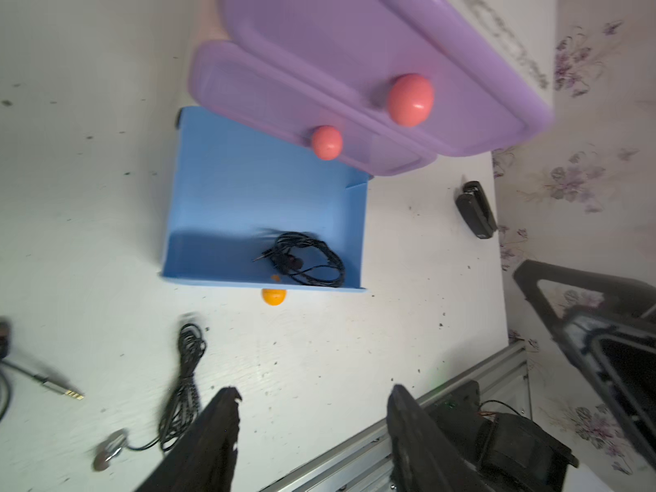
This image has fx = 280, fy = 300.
Compared with the purple drawer @ <238, 86>, the jaws are further to the right in the image.
Toward the pink knob @ <411, 96>, the purple drawer @ <238, 86> needs a camera-frame move of 95 millimeters right, 19 millimeters down and 27 millimeters back.
